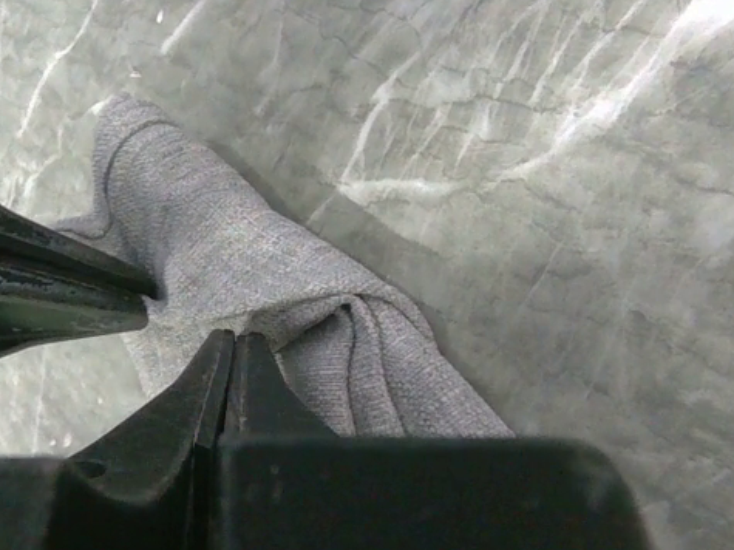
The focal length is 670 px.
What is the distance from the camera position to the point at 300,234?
0.15m

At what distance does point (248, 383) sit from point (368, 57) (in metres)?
0.08

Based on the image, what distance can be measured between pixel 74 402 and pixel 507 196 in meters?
0.19

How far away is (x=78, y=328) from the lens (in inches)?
6.04

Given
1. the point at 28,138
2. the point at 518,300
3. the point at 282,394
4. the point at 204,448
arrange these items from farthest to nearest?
the point at 28,138 > the point at 518,300 > the point at 282,394 > the point at 204,448

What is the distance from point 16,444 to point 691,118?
0.931ft

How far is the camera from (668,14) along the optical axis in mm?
115

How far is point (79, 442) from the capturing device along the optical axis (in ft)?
0.80

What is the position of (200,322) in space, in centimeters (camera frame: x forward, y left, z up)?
(15.0, 3.8, -1.1)

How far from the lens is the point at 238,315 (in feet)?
0.47

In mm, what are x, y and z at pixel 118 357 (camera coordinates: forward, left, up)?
(223, 86, -29)

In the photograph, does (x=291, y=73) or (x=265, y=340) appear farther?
(x=291, y=73)

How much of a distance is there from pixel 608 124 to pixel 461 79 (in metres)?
0.03

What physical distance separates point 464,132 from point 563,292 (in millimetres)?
37

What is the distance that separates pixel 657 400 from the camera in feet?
0.40

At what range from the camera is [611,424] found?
126 mm

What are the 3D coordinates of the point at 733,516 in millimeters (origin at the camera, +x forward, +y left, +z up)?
(116, -57, -38)

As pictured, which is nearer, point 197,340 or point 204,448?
point 204,448

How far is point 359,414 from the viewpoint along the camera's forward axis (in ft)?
0.45

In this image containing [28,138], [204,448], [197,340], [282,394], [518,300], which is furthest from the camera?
[28,138]

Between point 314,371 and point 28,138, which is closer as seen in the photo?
point 314,371

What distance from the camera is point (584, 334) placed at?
12.7 centimetres

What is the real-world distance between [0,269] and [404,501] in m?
0.12
